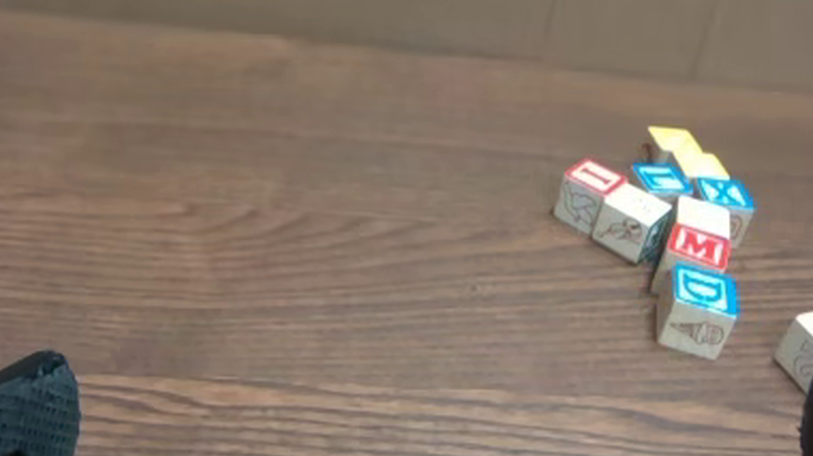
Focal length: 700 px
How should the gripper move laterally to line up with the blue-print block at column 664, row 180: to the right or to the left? right
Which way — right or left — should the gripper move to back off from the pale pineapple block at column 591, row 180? left
